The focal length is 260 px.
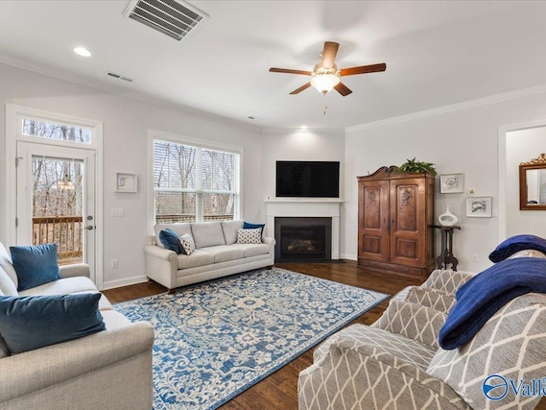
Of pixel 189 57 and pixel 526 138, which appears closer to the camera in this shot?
pixel 189 57

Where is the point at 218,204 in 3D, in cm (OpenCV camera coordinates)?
(-109, -2, 528)

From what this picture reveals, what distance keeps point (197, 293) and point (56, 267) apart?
158cm

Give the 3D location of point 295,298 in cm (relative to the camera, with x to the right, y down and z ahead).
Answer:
(28, 120, 339)

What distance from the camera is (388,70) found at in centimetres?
324

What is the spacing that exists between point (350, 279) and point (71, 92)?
4800mm

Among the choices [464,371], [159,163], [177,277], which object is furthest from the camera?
[159,163]

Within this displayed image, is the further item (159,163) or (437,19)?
(159,163)

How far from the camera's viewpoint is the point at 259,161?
5869 millimetres

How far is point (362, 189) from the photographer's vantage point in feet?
16.9

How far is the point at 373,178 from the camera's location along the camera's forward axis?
195 inches

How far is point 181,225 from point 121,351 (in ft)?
10.6

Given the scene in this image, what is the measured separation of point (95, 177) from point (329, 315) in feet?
11.7

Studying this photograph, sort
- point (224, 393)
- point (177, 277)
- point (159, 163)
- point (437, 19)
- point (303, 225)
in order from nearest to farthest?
point (224, 393), point (437, 19), point (177, 277), point (159, 163), point (303, 225)

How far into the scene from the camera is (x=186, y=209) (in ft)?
15.8

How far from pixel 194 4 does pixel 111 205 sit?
2874 mm

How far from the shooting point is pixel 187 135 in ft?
15.3

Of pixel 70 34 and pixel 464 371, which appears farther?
pixel 70 34

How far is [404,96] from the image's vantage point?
4037 millimetres

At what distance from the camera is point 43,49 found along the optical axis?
288 cm

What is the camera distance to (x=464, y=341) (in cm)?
91

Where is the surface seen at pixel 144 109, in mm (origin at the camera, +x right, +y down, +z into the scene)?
(-2011, -1484, 4140)

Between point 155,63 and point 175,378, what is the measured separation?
3.24 m
